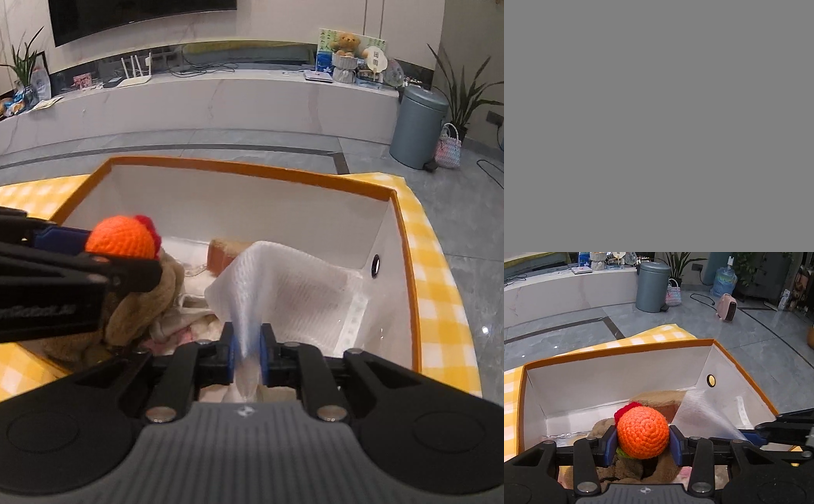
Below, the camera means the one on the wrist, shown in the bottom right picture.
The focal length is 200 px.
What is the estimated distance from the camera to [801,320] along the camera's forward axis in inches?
105.89

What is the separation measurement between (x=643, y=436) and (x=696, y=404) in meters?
0.087

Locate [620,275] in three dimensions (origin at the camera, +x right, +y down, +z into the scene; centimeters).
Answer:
(-30.0, -83.7, 140.6)

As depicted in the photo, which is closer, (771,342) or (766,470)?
(766,470)

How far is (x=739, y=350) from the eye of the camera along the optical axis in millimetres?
1339

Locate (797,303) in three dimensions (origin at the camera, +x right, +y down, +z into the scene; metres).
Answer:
(2.993, -1.603, 3.190)

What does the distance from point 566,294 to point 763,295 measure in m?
2.622

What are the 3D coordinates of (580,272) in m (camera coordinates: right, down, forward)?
(-0.601, -0.834, 1.273)

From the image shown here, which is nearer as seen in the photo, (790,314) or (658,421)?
(658,421)

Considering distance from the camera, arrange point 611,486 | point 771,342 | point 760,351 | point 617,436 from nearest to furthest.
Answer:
point 611,486
point 617,436
point 760,351
point 771,342

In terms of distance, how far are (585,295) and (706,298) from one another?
135.2 centimetres

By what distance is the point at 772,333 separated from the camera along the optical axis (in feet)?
5.928

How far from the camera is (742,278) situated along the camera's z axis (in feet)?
6.998

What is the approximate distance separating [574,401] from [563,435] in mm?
55

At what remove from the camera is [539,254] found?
44.23 inches

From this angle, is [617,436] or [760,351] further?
[760,351]

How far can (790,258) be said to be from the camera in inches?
82.93

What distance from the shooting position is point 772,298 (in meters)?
2.608

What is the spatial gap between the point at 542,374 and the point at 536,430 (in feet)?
0.236

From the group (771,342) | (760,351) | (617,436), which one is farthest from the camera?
(771,342)

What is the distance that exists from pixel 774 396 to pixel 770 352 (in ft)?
1.871

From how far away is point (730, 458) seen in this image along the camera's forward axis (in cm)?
8.7

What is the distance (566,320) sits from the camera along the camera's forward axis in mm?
1286
